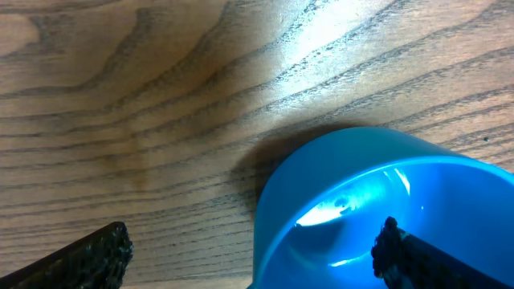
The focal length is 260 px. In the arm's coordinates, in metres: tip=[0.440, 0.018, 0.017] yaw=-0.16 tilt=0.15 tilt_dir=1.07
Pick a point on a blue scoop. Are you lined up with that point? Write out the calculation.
Blue scoop: at (322, 181)
Spot straight below the gripper: (253, 202)
Offset right in the image ~ 0.017 m
Offset up in the image ~ 0.031 m
Image right, in the arm's axes = (cos(yaw), sin(yaw)) = (cos(-0.16), sin(-0.16)) = (0.987, -0.159)
Image up, in the arm's axes = (-sin(yaw), cos(yaw)) = (0.159, 0.987)
Move = offset right * image right + offset up * image up = 0.017 * (0.987, -0.159) + 0.031 * (0.159, 0.987) = (0.022, 0.028) m
Goal = tip + move = (0.440, 0.018) + (0.022, 0.028) = (0.462, 0.046) m
Length of the move = sqrt(0.022**2 + 0.028**2) = 0.036 m
Lined up (within 0.02 m)? 0.036 >= 0.02, so no
